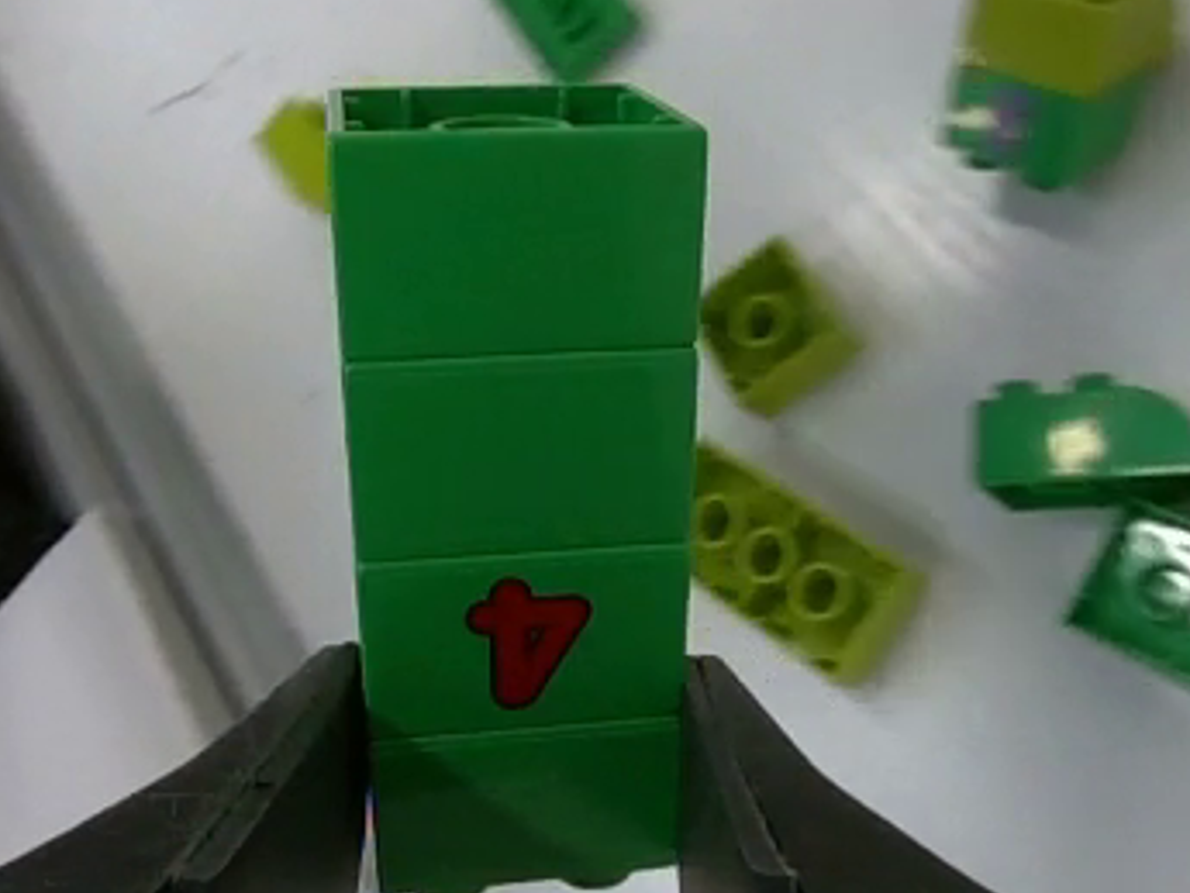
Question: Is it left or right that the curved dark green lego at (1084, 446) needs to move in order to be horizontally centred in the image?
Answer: left

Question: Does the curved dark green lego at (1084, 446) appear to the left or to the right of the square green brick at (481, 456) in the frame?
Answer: right

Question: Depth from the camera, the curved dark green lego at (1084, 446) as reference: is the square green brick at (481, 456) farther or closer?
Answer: closer

